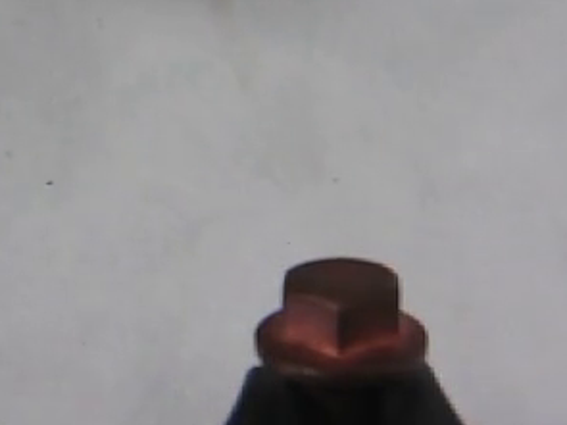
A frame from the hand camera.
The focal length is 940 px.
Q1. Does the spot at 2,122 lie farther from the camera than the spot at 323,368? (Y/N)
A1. Y

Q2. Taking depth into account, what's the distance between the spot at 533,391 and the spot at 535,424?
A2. 10 mm

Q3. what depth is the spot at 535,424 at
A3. 300 mm

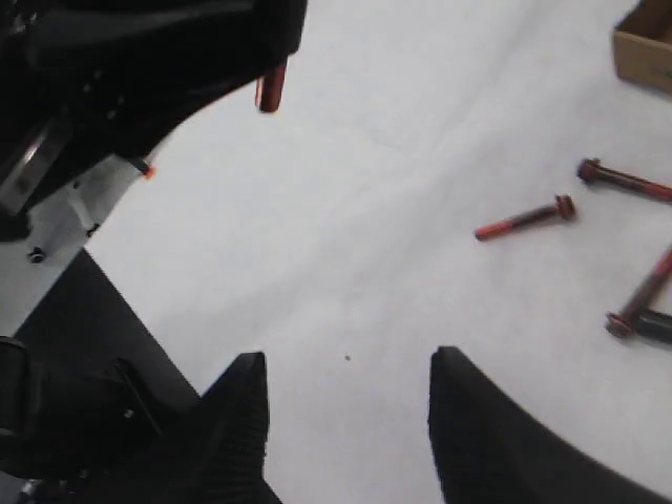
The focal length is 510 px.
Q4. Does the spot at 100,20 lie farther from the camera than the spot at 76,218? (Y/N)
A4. N

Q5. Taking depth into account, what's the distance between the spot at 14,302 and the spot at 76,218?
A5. 472 mm

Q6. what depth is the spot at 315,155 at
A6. 561 mm

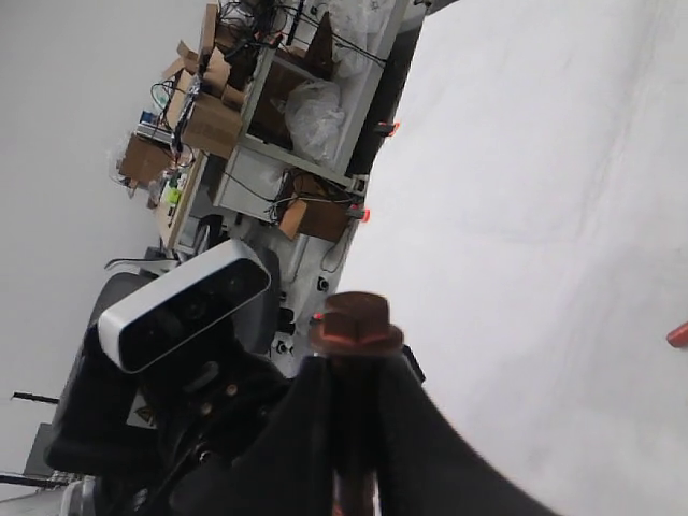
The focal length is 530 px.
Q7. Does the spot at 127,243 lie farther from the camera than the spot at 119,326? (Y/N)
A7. Y

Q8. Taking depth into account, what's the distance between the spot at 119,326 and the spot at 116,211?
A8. 4031 mm

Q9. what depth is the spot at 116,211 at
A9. 3884 mm

